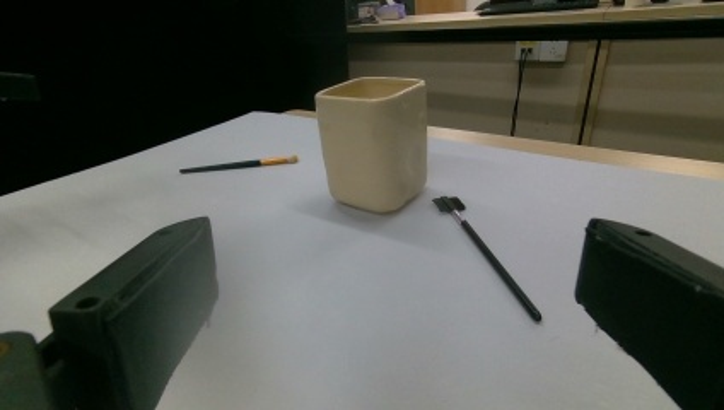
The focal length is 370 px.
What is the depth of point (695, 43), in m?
1.09
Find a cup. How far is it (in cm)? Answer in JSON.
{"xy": [373, 106], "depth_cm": 29.7}
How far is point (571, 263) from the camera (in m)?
0.27
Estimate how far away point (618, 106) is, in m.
1.26
